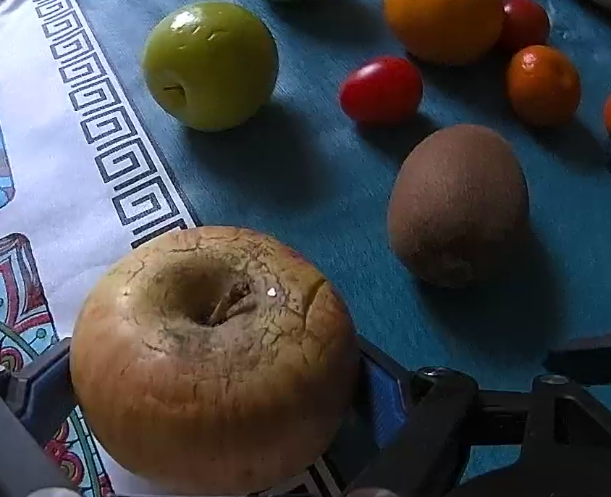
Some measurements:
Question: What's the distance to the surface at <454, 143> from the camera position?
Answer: Approximately 18 cm

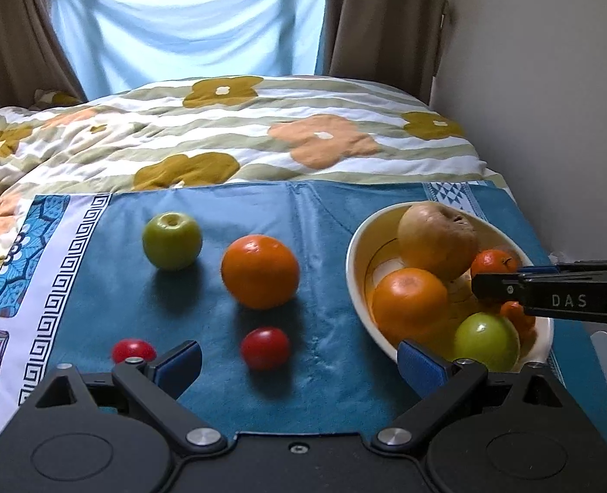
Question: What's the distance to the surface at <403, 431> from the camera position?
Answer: Approximately 6 cm

